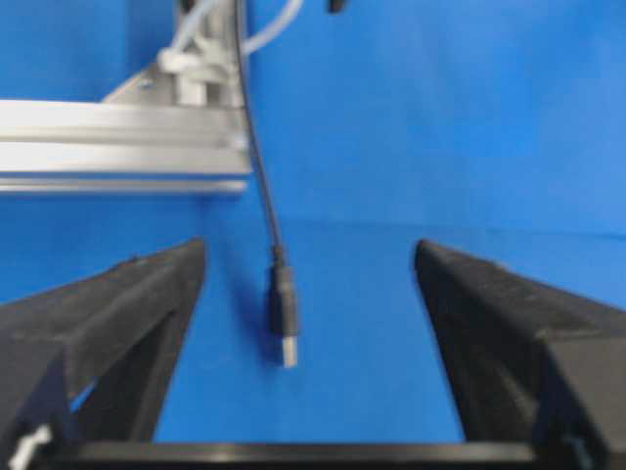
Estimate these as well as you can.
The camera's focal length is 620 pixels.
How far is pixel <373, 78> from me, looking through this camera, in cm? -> 31.3cm.
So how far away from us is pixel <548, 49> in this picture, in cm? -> 34.6cm.
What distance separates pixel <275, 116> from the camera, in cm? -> 29.4cm.
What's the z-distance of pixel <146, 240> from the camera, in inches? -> 10.2in.
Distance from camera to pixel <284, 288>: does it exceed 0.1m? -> Yep.
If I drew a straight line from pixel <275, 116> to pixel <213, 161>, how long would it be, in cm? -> 5.5cm.
